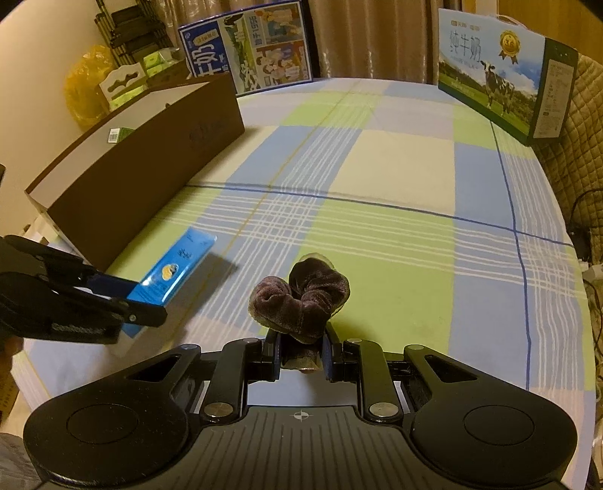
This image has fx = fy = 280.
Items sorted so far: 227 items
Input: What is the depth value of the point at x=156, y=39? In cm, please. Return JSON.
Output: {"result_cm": 131.2}
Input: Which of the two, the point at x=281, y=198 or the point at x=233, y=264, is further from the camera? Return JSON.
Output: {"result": "point at x=281, y=198"}
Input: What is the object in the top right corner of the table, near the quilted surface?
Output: It is a carton with a picture of a cow in a green field on it.
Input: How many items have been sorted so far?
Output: 227 items
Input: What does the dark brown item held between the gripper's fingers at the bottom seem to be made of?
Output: It seems to be made of soft, stretchy fabric, like a scrunchie.
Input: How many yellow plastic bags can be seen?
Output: Just one.
